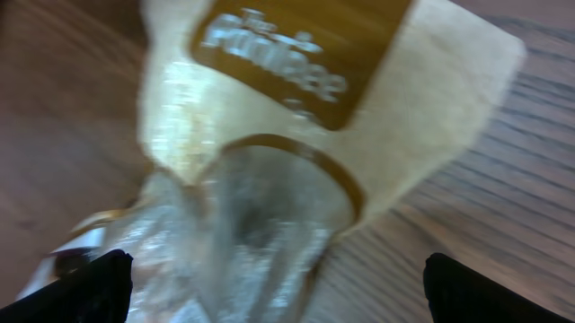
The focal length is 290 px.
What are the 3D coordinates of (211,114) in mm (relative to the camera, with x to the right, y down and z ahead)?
(-28, -18, 112)

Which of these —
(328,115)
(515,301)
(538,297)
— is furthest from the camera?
(538,297)

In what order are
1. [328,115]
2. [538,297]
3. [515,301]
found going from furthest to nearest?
[538,297] → [328,115] → [515,301]

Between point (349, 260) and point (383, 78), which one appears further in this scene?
point (349, 260)

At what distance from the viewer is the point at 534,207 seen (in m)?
0.118

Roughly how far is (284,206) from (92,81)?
0.531 feet

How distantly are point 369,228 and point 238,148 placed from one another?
75 mm

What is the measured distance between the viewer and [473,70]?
0.340ft

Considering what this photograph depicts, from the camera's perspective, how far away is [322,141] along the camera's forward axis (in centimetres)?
9.9

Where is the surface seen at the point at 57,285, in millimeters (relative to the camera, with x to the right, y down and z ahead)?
(-54, 30, 69)

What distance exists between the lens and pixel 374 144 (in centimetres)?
10.0

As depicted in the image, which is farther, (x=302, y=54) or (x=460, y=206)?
(x=460, y=206)

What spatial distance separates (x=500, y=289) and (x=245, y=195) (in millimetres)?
86

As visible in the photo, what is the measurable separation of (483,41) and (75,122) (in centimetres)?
23.6

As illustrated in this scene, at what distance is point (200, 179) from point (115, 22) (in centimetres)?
12.9

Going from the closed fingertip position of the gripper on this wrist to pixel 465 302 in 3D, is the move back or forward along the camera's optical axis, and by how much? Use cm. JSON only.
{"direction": "back", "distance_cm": 2.0}

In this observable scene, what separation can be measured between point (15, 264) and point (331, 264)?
0.259 m

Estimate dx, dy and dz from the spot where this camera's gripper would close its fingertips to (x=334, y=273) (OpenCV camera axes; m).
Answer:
(0.025, 0.023, 0.053)

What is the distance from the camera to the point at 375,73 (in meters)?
0.099

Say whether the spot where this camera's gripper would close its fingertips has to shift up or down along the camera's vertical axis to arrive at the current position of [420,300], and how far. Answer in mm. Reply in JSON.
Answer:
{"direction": "down", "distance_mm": 31}

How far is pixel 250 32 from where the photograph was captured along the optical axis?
0.105 meters

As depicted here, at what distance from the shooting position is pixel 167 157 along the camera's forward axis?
0.125 meters

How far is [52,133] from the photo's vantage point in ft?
0.674

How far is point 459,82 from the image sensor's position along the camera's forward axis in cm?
10.2

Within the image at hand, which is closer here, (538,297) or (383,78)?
(383,78)

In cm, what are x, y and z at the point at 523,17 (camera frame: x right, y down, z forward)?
(9.4, -5.6, 11.3)

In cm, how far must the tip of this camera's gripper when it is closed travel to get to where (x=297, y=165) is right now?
3.4
